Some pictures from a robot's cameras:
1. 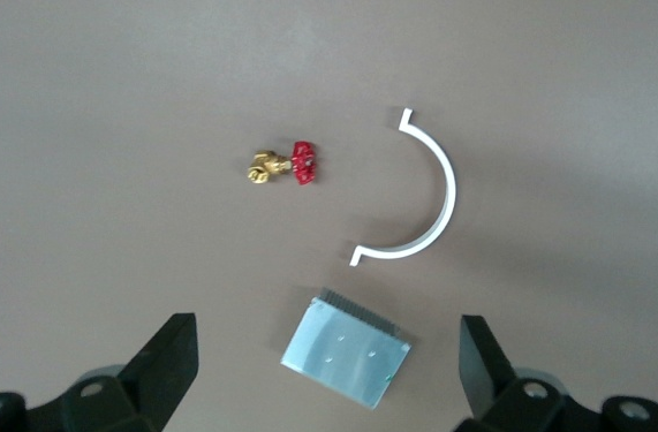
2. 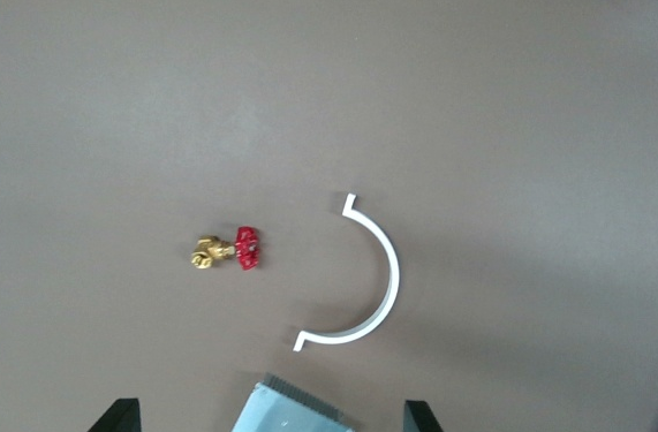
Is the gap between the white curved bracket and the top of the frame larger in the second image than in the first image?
yes

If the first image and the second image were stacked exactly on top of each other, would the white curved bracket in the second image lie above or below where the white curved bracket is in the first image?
below

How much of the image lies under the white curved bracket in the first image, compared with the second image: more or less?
more

